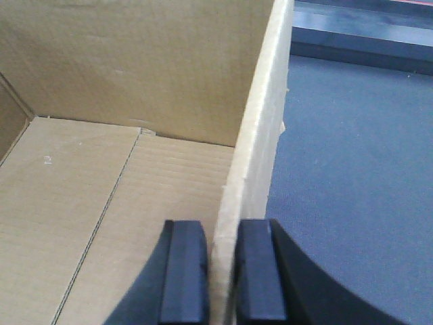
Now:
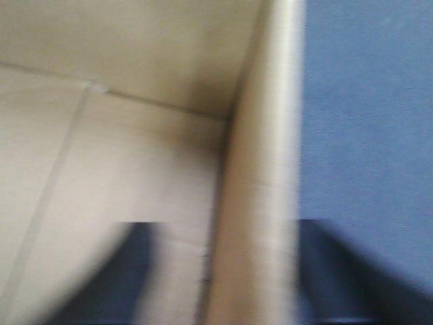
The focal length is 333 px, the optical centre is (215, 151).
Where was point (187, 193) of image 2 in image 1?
[212, 196]
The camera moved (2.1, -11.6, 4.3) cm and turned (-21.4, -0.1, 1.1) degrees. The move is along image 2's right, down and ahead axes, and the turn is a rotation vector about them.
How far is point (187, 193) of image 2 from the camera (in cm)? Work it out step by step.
In image 1: (212, 196)
Lens distortion: small
Without the rotation = (212, 196) rotated by (21.4, 0.1, -1.1) degrees = (212, 70)
Disparity in y = 70 - 193 = -123 px
Pixels from centre = 70 - 151 = -81 px
Depth = (focal length * move down - pixels from centre * move ahead) / disparity = (333 * (-11.6) - (-81) * 4.3) / (-123) = (-3862.8 - (-348.3)) / (-123) = -3514.5 / (-123) = 28.6 cm
